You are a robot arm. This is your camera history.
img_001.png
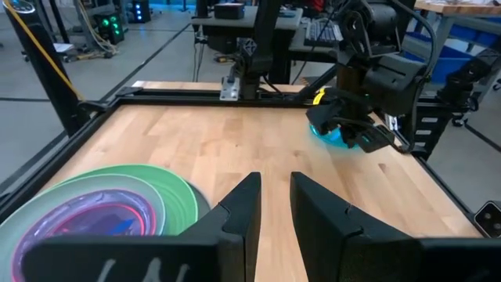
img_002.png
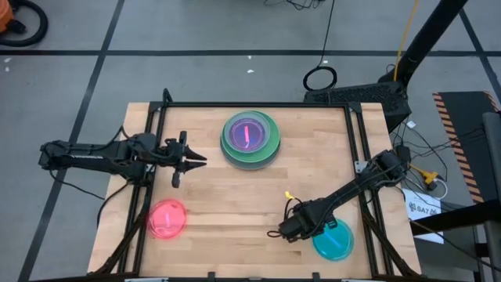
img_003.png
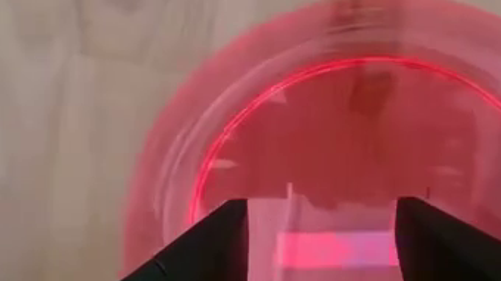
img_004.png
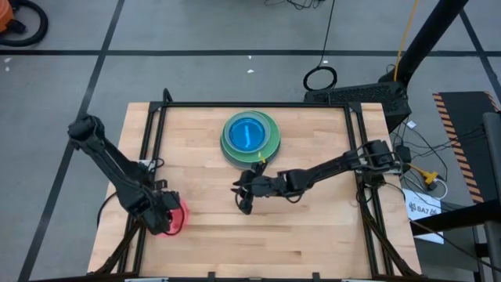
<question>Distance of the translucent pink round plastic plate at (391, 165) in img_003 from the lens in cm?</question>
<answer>15.4 cm</answer>
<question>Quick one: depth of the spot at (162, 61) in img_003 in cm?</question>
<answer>15.6 cm</answer>
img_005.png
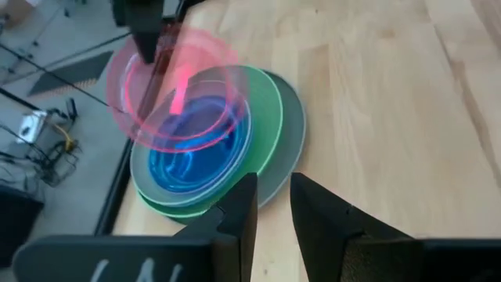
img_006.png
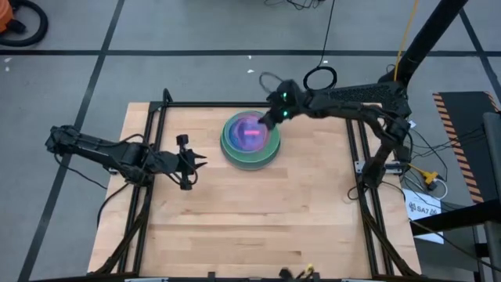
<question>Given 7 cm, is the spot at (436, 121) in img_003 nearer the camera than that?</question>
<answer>No</answer>
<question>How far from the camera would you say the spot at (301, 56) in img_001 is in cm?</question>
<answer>108.1 cm</answer>
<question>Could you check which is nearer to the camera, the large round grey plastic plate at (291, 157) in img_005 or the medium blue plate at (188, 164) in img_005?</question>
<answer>The large round grey plastic plate</answer>
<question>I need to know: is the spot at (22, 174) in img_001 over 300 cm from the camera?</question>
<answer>No</answer>
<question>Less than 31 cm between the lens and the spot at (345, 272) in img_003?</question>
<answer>Yes</answer>
